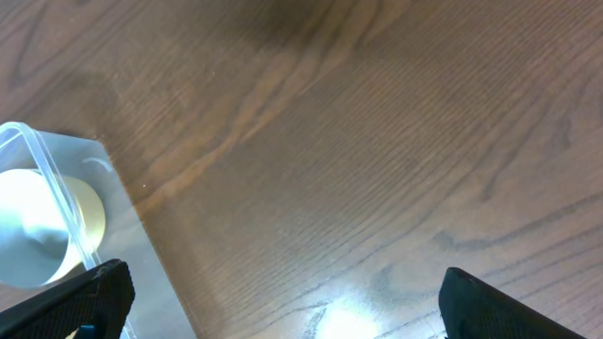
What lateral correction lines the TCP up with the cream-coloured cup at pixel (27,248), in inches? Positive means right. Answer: -11.2
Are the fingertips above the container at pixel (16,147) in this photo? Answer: no
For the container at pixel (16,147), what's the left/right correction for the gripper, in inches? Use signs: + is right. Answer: -10.0
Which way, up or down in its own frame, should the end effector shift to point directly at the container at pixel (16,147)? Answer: down
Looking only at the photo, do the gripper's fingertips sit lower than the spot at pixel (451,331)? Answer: no
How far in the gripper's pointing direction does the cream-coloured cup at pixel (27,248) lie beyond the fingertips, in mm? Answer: 215
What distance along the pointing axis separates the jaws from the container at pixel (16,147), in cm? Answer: 21.2
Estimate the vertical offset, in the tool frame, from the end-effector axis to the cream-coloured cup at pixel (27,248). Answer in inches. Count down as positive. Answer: 6.0
